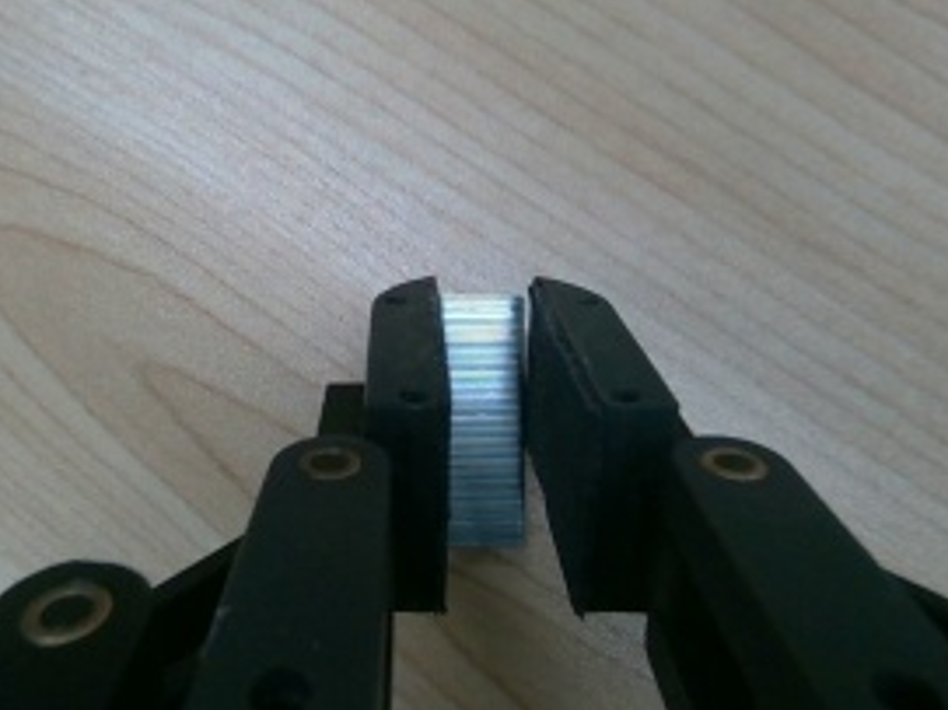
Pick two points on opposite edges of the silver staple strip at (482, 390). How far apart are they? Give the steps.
True span: about 3.2 cm
Endpoints: (482, 295), (482, 543)
Apparent span = 543 - 295 = 248 px
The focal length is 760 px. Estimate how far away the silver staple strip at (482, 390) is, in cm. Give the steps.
Distance from the camera = focal length * true span / apparent span = 760 * 3.2 / 248 = 9.8 cm
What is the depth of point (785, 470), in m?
0.07
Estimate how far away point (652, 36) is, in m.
0.13
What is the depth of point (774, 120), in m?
0.13
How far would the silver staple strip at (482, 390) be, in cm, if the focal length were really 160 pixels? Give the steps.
Distance from the camera = focal length * true span / apparent span = 160 * 3.2 / 248 = 2.1 cm
